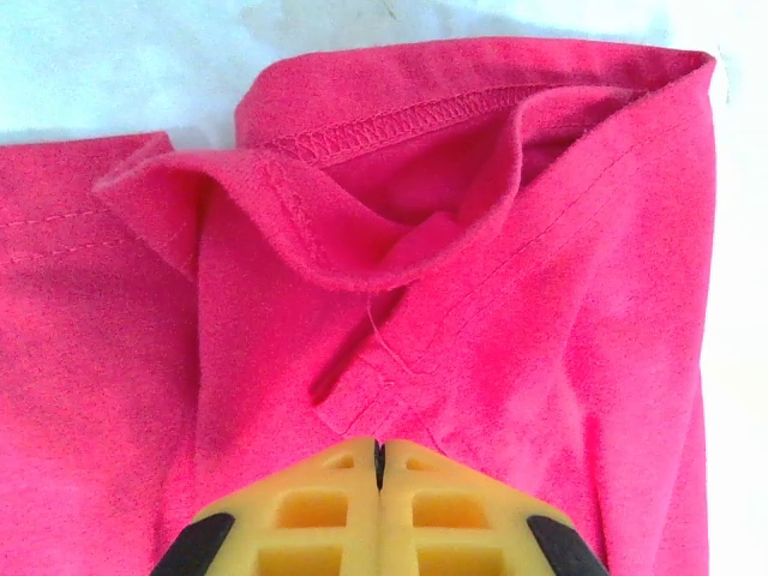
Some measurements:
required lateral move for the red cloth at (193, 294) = left
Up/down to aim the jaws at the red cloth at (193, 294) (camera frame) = up
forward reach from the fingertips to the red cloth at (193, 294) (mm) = 23
